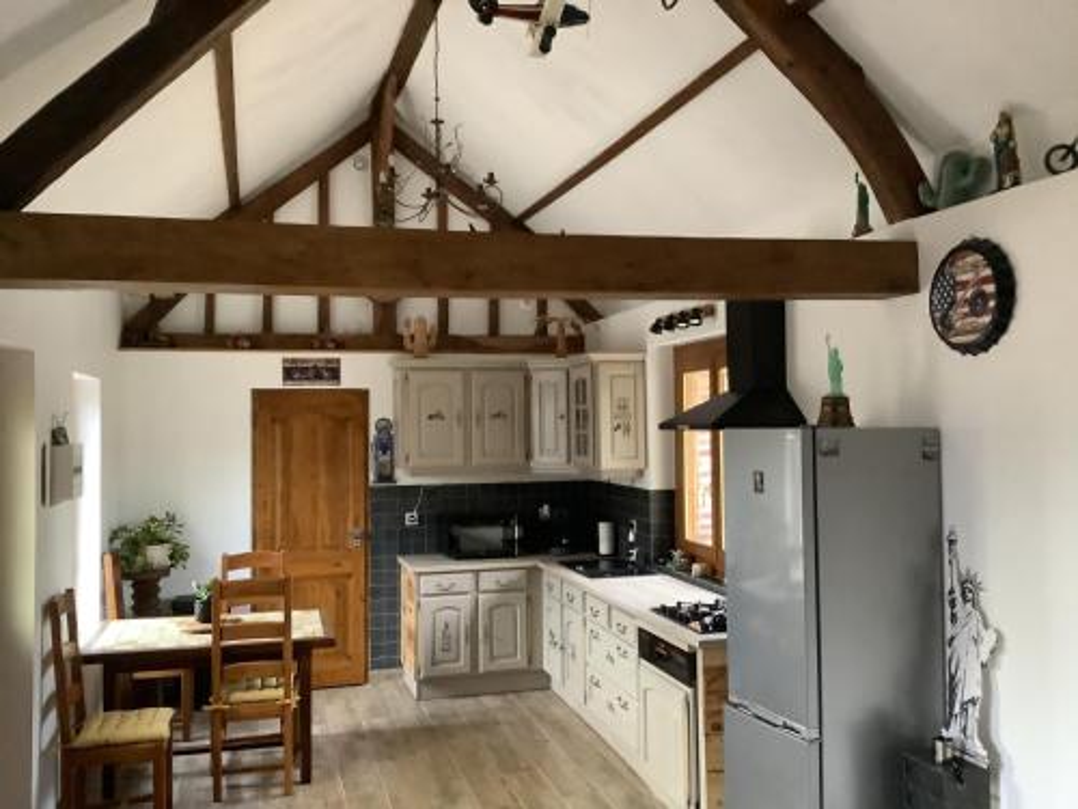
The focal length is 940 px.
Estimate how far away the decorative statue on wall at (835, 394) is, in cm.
352.5
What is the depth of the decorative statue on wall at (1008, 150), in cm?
310.2
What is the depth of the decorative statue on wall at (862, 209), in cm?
380.1
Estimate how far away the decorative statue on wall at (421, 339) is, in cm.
672.1
